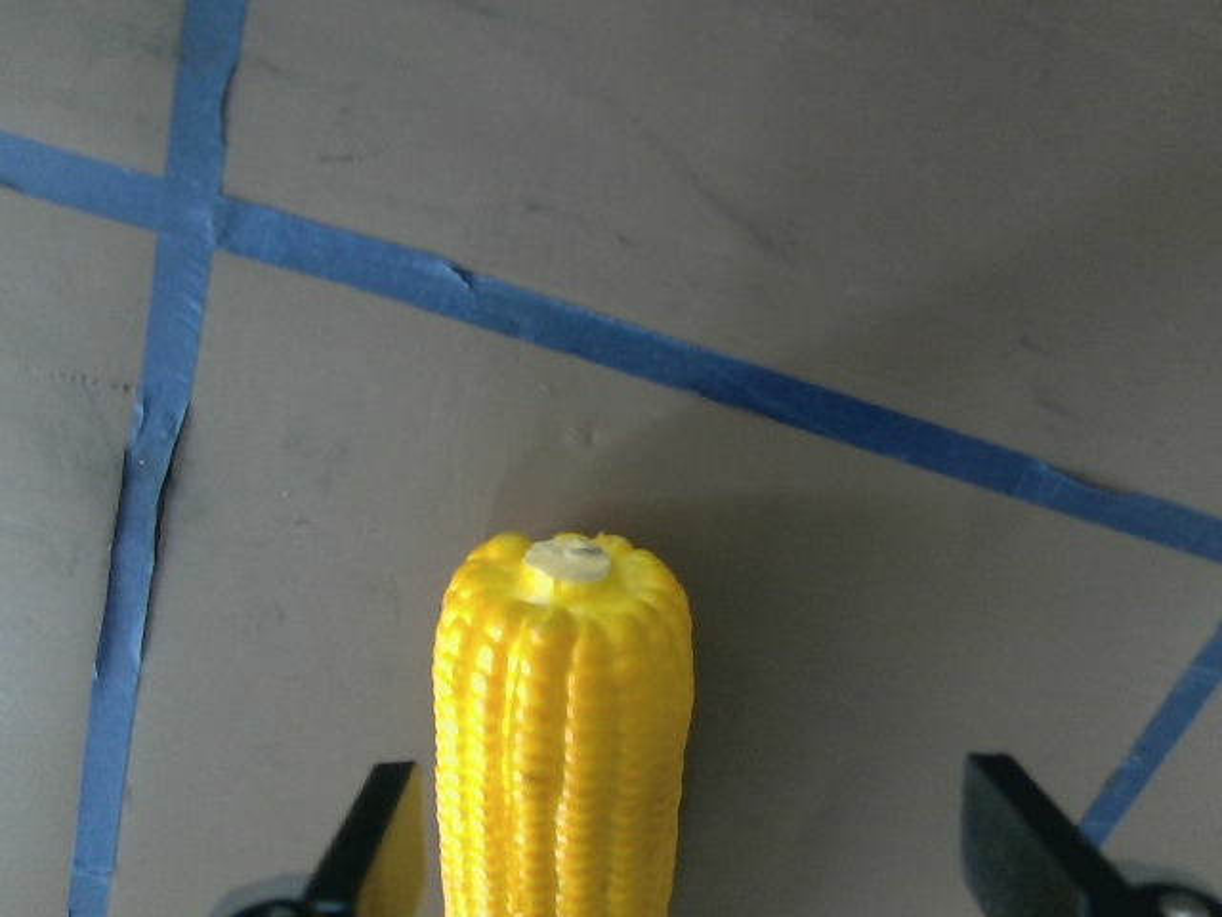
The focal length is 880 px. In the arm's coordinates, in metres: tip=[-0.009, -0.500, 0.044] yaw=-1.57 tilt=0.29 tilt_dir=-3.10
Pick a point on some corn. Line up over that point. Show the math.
Corn: at (562, 654)
Spot straight below the gripper: (681, 753)
Gap right in the picture ≈ -0.021 m
Gap up in the picture ≈ 0.026 m
Picture right, in the arm's axes = (cos(yaw), sin(yaw)) = (cos(-1.57), sin(-1.57)) = (0.001, -1.000)
Picture up, in the arm's axes = (-sin(yaw), cos(yaw)) = (1.000, 0.001)
Move = gap right × picture right + gap up × picture up = -0.021 × (0.001, -1.000) + 0.026 × (1.000, 0.001) = (0.026, 0.021) m
New position = tip + move = (-0.009, -0.500) + (0.026, 0.021) = (0.017, -0.479) m
Length of the move = √(0.026² + 0.021²) = 0.033 m
Lined up to begin with (within 0.02 m)? 0.033 ≥ 0.02, so no
